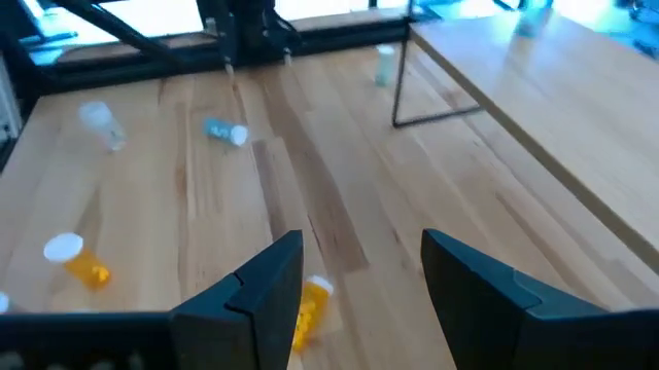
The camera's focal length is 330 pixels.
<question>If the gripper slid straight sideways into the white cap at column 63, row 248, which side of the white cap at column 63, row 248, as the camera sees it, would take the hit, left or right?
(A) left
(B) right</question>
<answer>B</answer>
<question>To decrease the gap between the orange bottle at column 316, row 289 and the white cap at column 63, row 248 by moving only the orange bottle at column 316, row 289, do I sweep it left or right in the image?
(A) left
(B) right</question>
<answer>A</answer>
